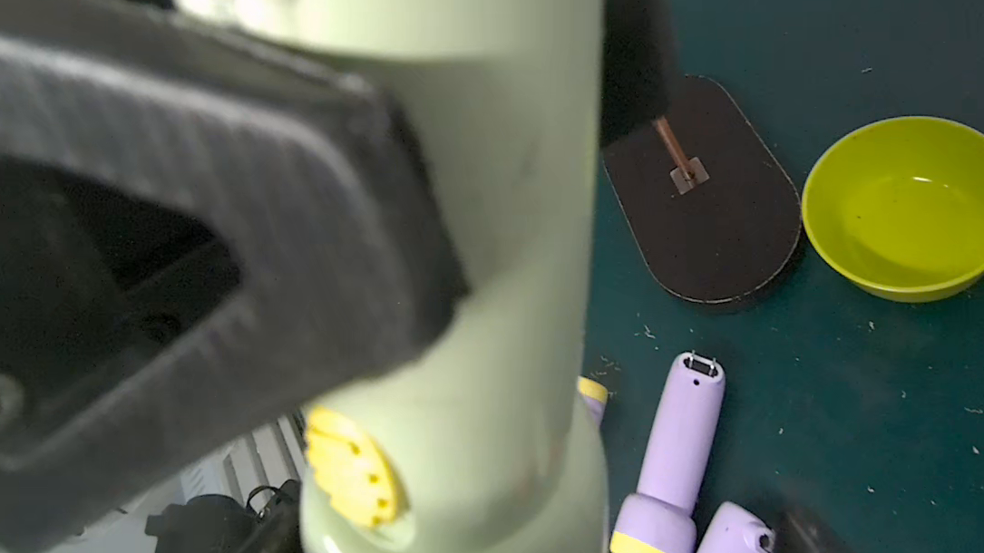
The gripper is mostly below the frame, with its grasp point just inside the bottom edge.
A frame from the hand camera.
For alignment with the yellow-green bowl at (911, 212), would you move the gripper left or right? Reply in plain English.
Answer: With respect to the fingers, the yellow-green bowl is located on the right.
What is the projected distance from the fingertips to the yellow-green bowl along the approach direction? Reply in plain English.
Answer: Measured along the approach axis, the fingertips are short of the yellow-green bowl by 29.0 cm.
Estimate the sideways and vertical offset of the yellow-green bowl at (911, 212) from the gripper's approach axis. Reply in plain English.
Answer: The in-plane displacement from the gripper axis to the yellow-green bowl at (911, 212) amounts to 24.3 cm right and 9.9 cm down.
